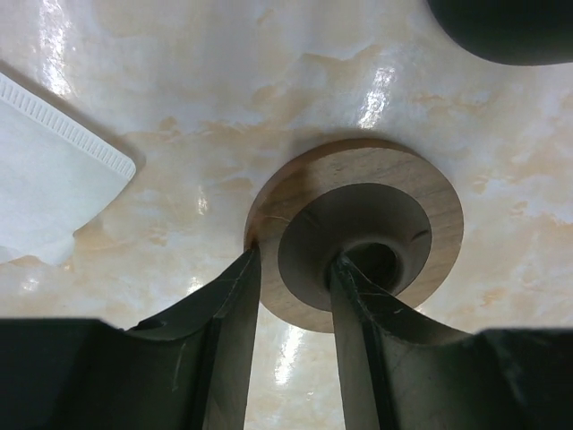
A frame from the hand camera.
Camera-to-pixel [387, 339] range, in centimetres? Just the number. 6.2
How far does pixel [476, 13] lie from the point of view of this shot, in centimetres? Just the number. 10.9
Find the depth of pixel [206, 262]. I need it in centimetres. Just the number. 16.6
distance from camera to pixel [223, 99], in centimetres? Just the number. 13.1
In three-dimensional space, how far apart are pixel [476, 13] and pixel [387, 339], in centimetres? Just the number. 10.6
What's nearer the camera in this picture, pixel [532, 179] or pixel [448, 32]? pixel [448, 32]
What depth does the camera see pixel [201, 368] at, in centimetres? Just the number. 6.2
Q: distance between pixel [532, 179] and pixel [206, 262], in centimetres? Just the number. 15.9
